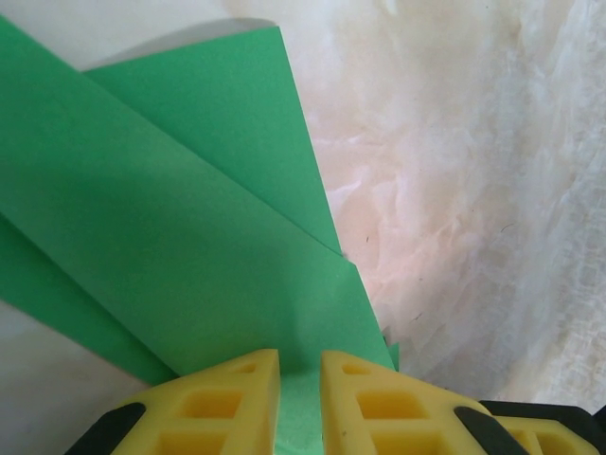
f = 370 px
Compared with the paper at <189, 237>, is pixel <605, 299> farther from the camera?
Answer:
Yes.
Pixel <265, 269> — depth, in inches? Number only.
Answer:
3.3
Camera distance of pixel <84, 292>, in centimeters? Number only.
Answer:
6.4
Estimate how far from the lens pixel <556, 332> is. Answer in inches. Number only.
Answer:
9.9
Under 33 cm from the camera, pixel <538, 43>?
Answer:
Yes.
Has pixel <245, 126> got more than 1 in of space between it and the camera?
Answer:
Yes.
